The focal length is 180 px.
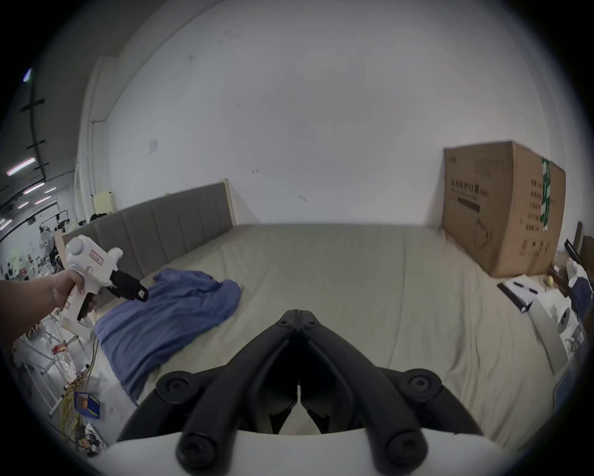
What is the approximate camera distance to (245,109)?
1.009m

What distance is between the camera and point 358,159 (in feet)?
3.061

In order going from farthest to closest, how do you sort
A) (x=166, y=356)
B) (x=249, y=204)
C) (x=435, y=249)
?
(x=249, y=204) > (x=435, y=249) > (x=166, y=356)

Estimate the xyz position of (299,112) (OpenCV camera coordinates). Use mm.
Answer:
(14, -788, 929)

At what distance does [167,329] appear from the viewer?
0.346 meters

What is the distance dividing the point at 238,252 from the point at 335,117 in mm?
944

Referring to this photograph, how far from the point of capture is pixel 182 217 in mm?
877

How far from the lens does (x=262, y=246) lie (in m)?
0.861

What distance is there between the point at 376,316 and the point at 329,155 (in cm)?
91.9

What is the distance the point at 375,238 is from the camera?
80.8cm

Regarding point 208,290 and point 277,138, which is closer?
point 208,290

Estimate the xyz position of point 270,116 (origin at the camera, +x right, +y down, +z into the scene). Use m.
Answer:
(-0.175, -0.809, 0.989)

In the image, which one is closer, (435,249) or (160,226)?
(435,249)

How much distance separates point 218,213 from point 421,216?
4.484 feet

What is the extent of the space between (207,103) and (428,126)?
161.9 centimetres

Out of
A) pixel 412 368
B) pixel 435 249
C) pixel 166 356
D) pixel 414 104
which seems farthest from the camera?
pixel 414 104

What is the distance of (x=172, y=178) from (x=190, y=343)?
1.734 m

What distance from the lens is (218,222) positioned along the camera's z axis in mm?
1173

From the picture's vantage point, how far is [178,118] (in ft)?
3.858

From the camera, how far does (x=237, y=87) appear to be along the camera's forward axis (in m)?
0.954

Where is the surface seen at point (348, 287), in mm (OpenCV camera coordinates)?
(154, 144, 495)

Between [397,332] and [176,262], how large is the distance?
0.984 m

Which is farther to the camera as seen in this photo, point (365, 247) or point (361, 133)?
point (361, 133)
